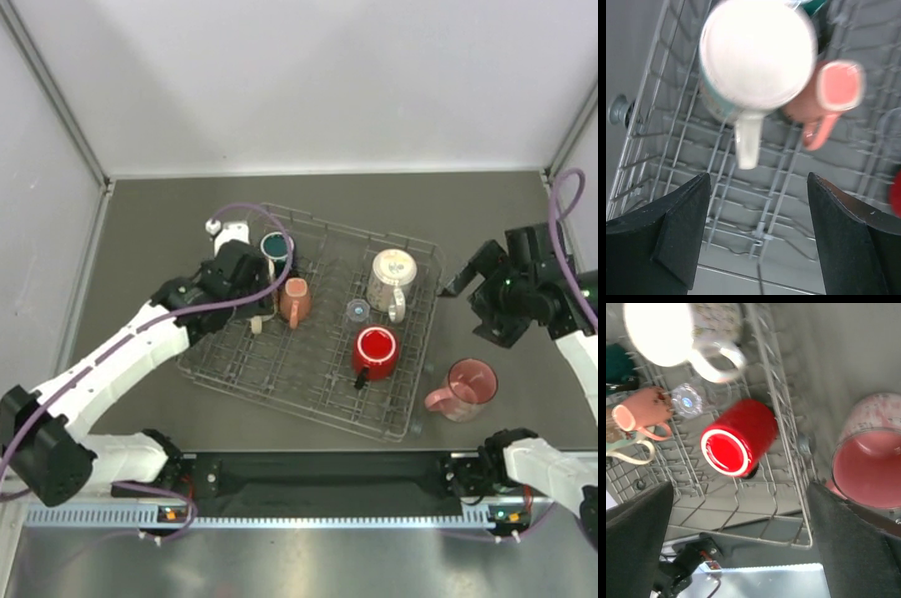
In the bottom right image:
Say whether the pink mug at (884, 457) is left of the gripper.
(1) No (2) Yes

(1)

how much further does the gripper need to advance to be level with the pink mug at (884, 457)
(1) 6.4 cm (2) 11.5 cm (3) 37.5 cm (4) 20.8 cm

(2)

